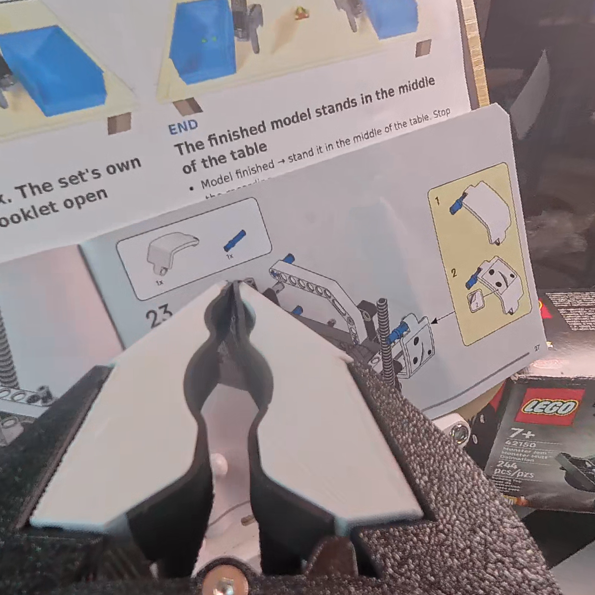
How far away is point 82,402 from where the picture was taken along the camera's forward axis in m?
0.078

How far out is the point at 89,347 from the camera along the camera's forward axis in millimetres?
125

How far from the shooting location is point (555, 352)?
0.266 metres

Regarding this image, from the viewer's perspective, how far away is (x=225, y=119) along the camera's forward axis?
0.149 metres

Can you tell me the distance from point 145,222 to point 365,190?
89 millimetres

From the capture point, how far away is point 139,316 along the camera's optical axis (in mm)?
136

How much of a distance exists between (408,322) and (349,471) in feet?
0.408

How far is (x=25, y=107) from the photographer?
0.120 meters

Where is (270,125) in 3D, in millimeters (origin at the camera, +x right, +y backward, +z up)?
(-12, -157, 64)

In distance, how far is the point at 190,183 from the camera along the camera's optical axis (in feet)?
0.474

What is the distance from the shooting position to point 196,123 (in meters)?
0.144

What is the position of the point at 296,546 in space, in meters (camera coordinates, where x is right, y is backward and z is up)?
(-0.001, -0.071, -0.045)

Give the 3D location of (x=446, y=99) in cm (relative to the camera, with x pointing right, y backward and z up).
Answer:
(6.2, -19.4, 8.5)

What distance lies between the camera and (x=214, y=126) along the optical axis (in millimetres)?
147
